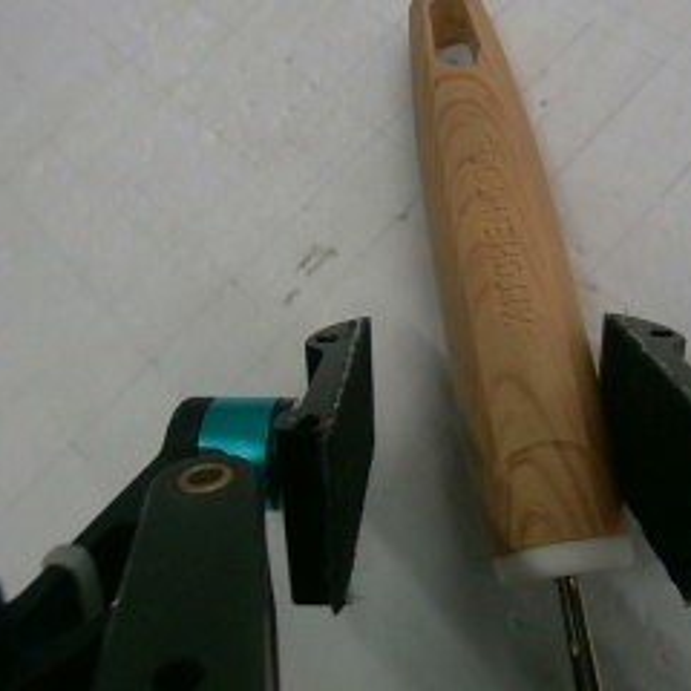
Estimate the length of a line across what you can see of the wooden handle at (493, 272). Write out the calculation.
Real span ~ 2.2 cm
Edges: (438, 283), (565, 259)
Span in the image = sqrt((565 - 438)**2 + (283 - 259)**2) = 129 px
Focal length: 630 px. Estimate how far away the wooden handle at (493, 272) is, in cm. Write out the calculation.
Distance = focal length * real span / span in the image = 630 * 2.2 / 129 = 10.7 cm
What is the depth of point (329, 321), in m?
0.127
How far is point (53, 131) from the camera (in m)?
0.167
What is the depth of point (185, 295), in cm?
13.8
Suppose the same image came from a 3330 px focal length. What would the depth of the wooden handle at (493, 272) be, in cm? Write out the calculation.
Distance = focal length * real span / span in the image = 3330 * 2.2 / 129 = 56.8 cm
